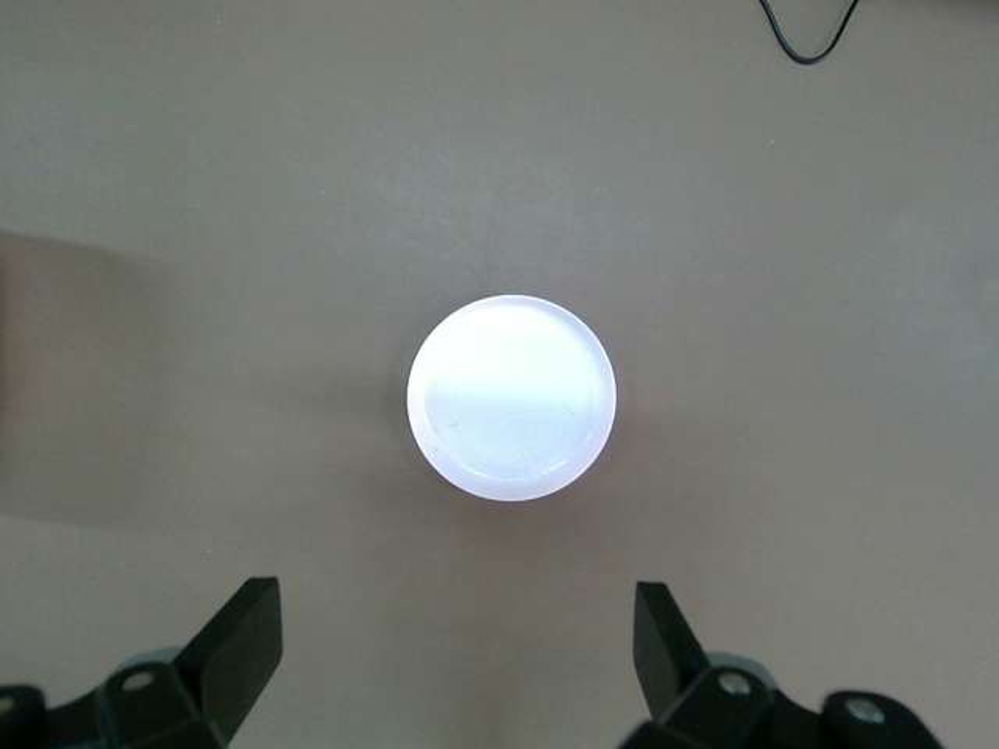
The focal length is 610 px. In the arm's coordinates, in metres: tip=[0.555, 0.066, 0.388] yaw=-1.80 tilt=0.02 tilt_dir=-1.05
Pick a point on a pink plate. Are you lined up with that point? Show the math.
Pink plate: at (512, 397)
Spot straight below the gripper: (482, 398)
Error right in the picture ≈ 0.028 m
Error up in the picture ≈ 0.000 m
Picture right, in the arm's axes = (cos(yaw), sin(yaw)) = (cos(-1.80), sin(-1.80)) = (-0.227, -0.974)
Picture up, in the arm's axes = (-sin(yaw), cos(yaw)) = (0.974, -0.227)
Move = error right · picture right + error up · picture up = 0.028 · (-0.227, -0.974) + 0.000 · (0.974, -0.227) = (-0.006, -0.027) m
New position = tip + move = (0.555, 0.066) + (-0.006, -0.027) = (0.549, 0.039) m
Length of the move = √((-0.006)² + (-0.027)²) = 0.028 m
Lined up (within 0.02 m)? 0.028 ≥ 0.02, so no
